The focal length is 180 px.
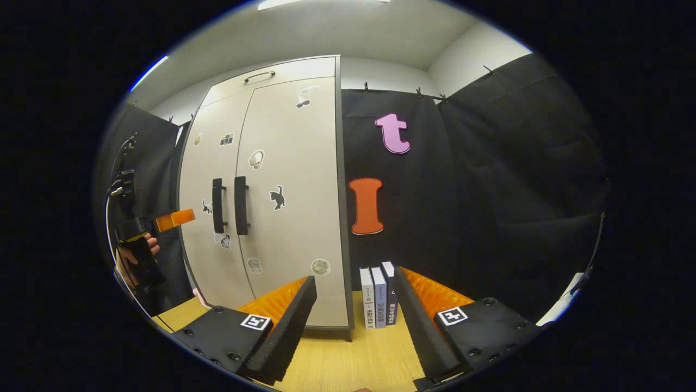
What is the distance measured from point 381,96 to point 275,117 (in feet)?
2.900

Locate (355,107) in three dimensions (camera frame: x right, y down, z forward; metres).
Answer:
(0.043, -0.638, 0.924)

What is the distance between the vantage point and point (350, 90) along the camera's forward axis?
37.20 inches

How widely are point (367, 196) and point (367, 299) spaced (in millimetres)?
560

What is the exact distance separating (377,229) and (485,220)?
61.5 centimetres

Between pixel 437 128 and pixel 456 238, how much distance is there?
783 mm

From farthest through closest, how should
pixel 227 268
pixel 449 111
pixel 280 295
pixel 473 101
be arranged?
1. pixel 449 111
2. pixel 473 101
3. pixel 227 268
4. pixel 280 295

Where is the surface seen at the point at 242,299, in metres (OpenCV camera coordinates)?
(-0.317, 0.336, 0.369)

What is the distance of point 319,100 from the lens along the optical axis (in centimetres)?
38.5

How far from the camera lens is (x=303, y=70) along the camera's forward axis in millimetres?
395

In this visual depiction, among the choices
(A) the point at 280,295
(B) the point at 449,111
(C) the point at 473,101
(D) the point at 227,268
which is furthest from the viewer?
(B) the point at 449,111

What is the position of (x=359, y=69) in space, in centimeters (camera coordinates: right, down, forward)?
(11.2, -159.9, 137.8)

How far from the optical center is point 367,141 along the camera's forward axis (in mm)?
905

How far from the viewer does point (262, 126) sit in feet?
1.237

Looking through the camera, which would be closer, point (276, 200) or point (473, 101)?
point (276, 200)

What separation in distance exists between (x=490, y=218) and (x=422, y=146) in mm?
605

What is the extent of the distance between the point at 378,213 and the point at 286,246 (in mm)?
596

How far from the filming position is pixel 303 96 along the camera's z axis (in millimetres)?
385

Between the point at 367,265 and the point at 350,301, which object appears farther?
the point at 367,265

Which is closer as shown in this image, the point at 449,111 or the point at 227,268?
the point at 227,268

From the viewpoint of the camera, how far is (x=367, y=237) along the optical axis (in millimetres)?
880

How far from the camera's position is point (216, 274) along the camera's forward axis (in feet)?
1.193

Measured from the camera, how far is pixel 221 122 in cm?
37.7
